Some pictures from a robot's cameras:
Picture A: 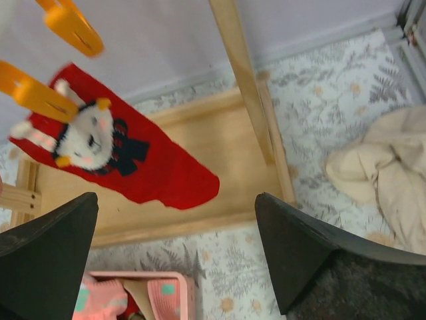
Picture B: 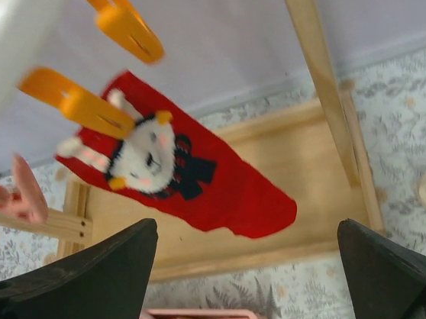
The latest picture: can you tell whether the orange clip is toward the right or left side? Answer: left
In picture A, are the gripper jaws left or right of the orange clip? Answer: right
